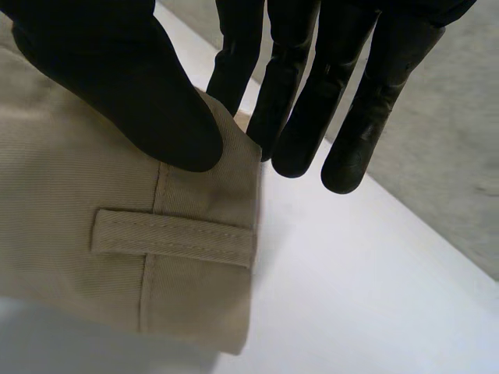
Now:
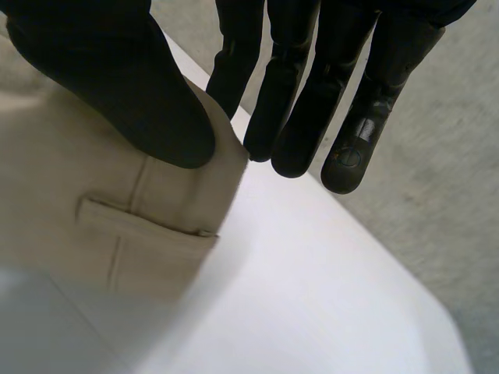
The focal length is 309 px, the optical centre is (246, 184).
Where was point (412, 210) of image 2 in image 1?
[484, 202]
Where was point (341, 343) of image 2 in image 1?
[435, 353]
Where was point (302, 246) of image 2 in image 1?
[372, 244]
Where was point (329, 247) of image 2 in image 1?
[398, 245]
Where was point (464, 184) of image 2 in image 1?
out of view
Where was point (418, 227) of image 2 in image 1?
[493, 220]
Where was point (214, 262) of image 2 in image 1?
[286, 262]
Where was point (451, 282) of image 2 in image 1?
out of view
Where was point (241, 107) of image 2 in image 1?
hidden
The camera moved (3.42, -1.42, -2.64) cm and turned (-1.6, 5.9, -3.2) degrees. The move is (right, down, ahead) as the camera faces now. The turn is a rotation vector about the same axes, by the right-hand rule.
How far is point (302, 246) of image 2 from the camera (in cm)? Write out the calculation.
Match in image 1: (372, 244)
Lens distortion: small
Corrected for the turn = (372, 244) rotated by (1.6, -5.9, 3.2) degrees = (333, 239)
Shift in x = 333 - 302 = 31 px
Pixels from centre = 333 - 246 = 87 px
Depth = (focal length · move right - pixels from centre · move ahead) / shift = (309 · 3.42 - 87 · (-2.64)) / 31 = (1056.78 - (-229.68)) / 31 = 1286.46 / 31 = 41.5 cm
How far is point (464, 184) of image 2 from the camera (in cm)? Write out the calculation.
Match in image 1: out of view, so can't triangulate
Depth ≈ 56.5 cm
